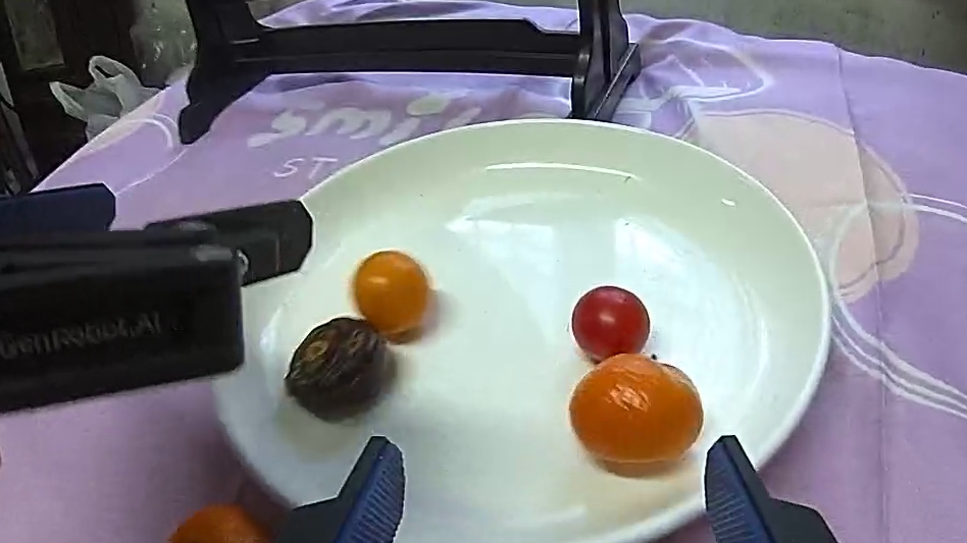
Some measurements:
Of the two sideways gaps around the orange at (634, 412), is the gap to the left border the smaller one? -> no
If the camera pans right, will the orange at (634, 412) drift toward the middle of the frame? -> yes
